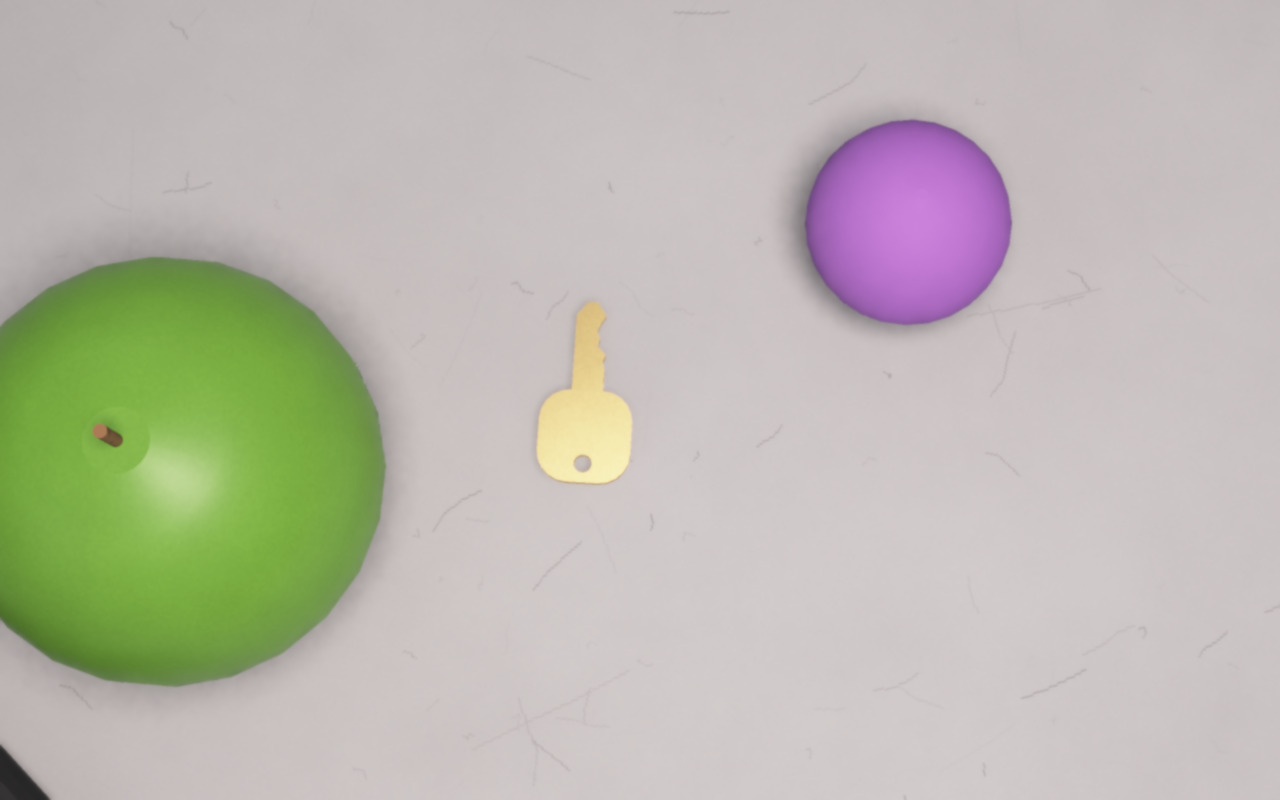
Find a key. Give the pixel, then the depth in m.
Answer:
(585,415), 0.410 m

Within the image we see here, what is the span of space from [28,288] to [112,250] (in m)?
0.020

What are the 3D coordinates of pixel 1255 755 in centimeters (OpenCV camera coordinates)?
(13.0, 7.5, 40.1)

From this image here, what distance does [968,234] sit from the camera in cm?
38.1

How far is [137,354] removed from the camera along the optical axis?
34.0cm

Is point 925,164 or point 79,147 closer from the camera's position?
point 925,164

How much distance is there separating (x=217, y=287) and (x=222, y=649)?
0.067m

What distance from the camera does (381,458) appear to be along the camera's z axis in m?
0.372

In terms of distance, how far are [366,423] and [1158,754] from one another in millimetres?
180

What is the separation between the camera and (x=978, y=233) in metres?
0.382

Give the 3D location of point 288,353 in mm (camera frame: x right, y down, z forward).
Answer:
(-65, -9, 351)

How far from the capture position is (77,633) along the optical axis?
344 millimetres

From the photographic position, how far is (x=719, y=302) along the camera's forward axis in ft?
1.373

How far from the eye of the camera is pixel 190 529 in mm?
336

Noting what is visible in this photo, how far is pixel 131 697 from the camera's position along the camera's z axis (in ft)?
1.323

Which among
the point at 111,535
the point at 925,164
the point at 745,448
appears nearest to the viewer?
the point at 111,535

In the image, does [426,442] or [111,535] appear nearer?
[111,535]

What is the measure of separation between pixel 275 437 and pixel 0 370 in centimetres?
5.2
